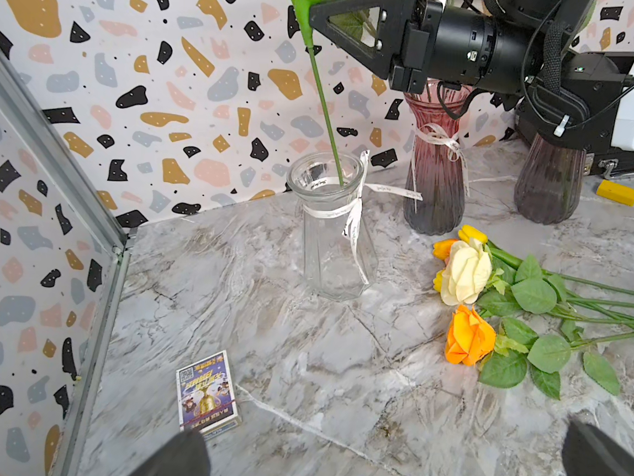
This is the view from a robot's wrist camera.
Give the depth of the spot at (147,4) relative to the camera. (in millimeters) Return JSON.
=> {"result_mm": 537}
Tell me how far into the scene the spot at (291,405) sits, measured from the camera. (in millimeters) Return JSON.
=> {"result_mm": 443}
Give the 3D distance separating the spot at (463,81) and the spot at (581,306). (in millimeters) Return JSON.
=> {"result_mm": 350}
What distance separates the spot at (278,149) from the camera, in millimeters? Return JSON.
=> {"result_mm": 701}
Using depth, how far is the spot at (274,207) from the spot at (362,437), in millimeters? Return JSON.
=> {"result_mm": 418}
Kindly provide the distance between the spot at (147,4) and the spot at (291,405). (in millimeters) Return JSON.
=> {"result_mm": 514}
